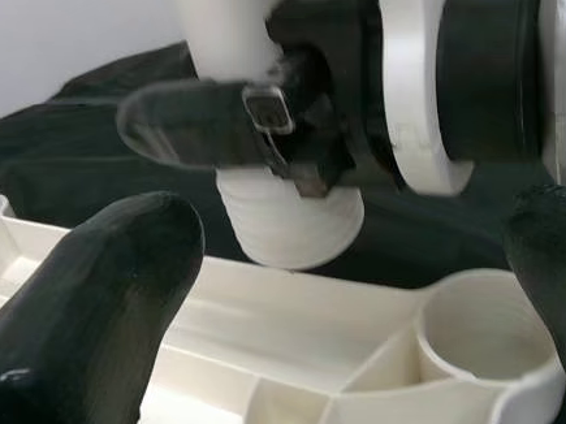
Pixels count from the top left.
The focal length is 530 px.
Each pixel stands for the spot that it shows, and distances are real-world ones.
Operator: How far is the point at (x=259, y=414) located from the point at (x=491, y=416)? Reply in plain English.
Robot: Close to 79 mm.
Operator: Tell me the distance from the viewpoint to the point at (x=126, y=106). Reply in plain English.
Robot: Its depth is about 162 mm.
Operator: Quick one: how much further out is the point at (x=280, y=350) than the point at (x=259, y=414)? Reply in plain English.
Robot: About 38 mm further away.
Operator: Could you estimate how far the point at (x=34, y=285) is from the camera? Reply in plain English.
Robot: Approximately 68 mm.
